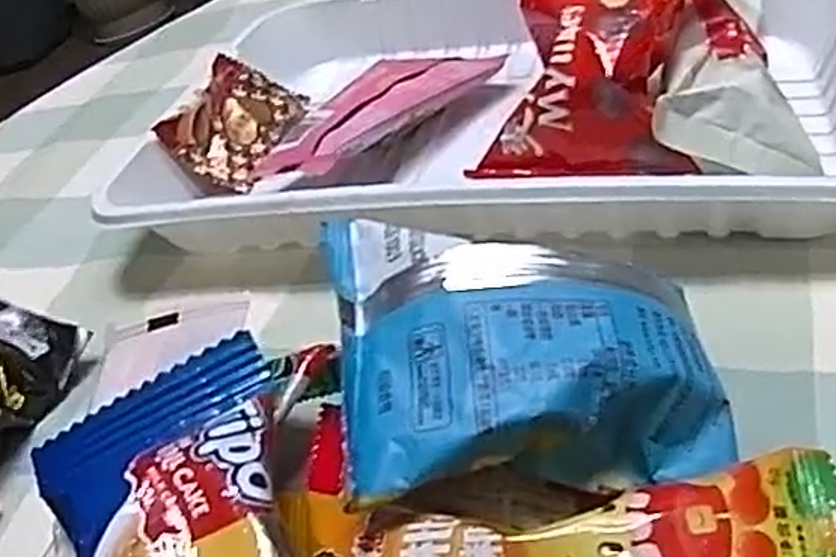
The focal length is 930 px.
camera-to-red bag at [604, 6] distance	29.0 centimeters
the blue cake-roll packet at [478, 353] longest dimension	7.7 centimeters
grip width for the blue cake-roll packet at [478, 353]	5.1 centimeters
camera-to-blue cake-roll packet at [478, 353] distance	18.6 centimeters
